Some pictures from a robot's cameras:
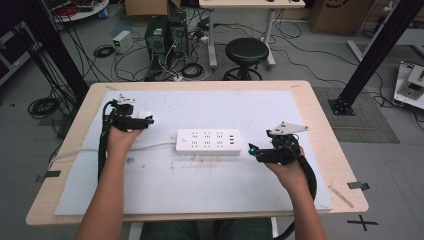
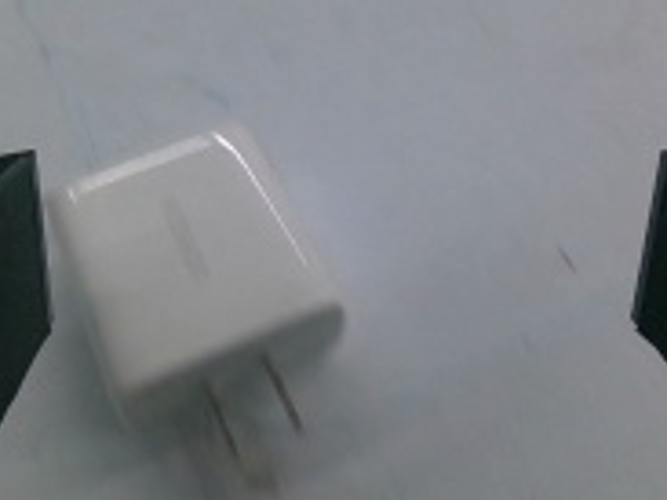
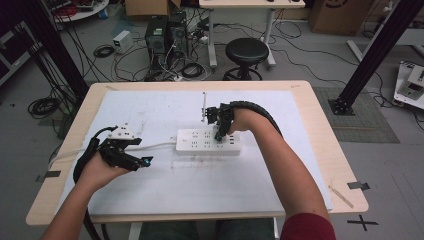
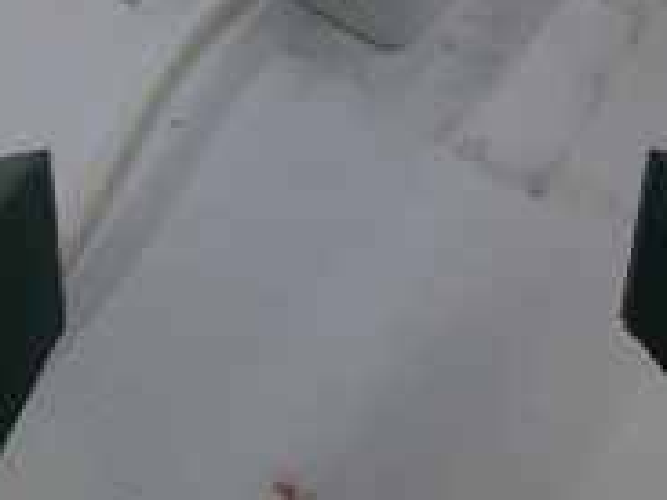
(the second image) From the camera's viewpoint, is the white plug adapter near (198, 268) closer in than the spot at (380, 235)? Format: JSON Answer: {"answer": true}
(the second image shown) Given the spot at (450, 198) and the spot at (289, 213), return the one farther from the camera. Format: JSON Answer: {"answer": "spot at (450, 198)"}
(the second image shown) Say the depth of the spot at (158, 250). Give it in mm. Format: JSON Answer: {"answer_mm": 153}
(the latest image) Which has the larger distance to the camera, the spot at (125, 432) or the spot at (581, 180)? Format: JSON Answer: {"answer": "spot at (581, 180)"}
